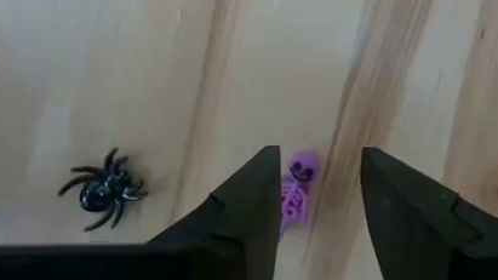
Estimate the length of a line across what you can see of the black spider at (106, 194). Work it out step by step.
Real size ≈ 2.4 cm
Endpoints: (86, 166), (121, 215)
Size in the image = √((121 − 86)² + (215 − 166)²) = 60 px
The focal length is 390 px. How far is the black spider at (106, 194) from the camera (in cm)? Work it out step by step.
Depth = focal length × real size / size in the image = 390 × 2.4 / 60 = 15.6 cm
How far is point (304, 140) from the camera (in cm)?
15.2
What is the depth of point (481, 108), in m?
0.149
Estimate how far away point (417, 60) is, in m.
0.149
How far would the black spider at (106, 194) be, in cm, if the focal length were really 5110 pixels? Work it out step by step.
Depth = focal length × real size / size in the image = 5110 × 2.4 / 60 = 204.4 cm
